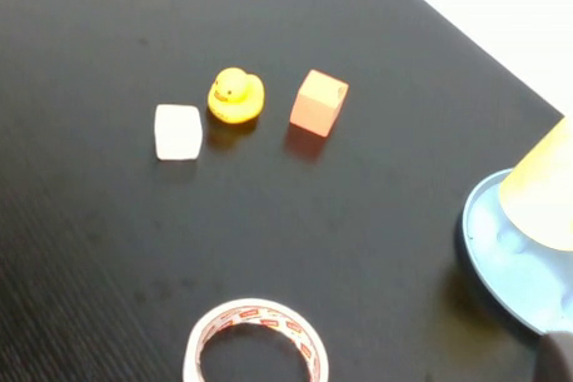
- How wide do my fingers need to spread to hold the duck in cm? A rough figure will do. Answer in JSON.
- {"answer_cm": 5}
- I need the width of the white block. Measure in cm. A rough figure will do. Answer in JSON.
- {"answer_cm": 4}
